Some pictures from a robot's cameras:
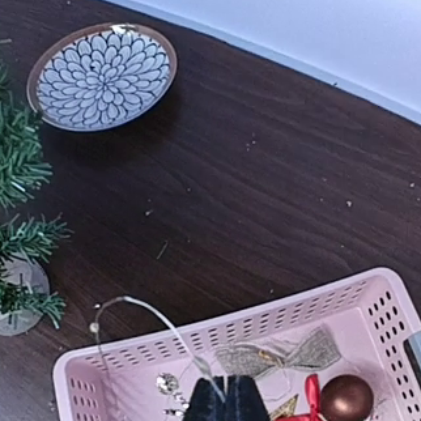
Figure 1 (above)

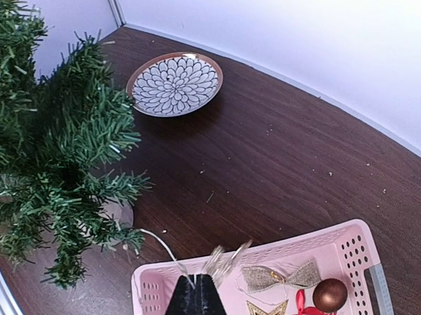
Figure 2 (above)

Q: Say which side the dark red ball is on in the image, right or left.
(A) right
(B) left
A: A
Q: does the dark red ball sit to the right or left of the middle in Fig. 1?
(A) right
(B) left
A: A
